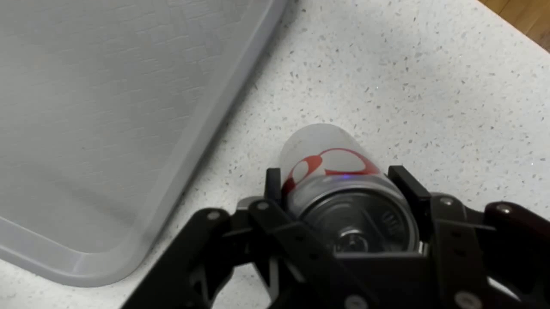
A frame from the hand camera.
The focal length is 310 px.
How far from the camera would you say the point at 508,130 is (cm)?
21.6

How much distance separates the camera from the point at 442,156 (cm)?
22.3

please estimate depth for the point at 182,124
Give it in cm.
21.5

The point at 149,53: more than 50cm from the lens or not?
no

